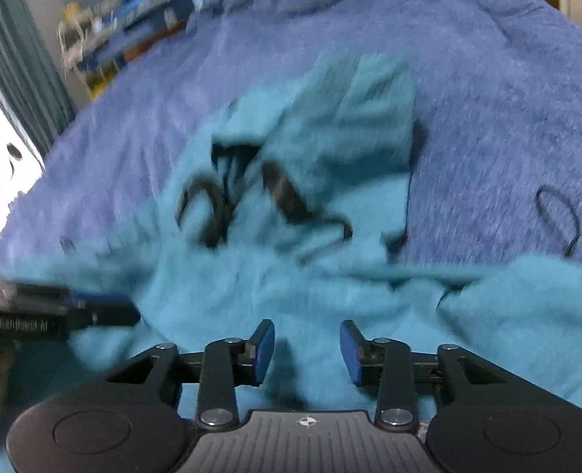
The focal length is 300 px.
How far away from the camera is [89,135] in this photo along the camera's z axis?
2.584 feet

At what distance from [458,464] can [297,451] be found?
0.034 meters

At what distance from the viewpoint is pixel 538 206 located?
0.167m

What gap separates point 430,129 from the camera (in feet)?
0.857

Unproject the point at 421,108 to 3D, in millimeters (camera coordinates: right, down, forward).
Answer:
(136, -139, 289)

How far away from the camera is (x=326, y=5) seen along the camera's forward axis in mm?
1336

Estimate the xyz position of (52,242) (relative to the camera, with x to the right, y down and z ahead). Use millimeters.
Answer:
(-374, 1, 377)

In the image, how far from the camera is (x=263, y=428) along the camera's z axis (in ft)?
0.192

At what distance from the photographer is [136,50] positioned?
129.7 cm

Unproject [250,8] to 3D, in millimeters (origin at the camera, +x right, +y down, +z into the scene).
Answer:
(-260, -1359, 1468)

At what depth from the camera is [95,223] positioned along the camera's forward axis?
0.374m

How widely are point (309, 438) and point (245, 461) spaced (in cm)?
1.5

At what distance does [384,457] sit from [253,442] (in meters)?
0.028

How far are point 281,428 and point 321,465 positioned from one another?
0.013m

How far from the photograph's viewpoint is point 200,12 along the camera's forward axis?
57.89 inches

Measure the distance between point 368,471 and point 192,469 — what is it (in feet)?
0.114

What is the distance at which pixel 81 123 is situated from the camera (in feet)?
2.781
